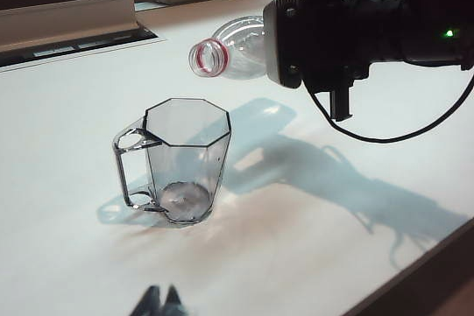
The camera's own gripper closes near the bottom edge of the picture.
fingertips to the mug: 29.2 centimeters
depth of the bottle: 37.3 centimeters
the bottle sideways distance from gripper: right: 3.7 centimeters
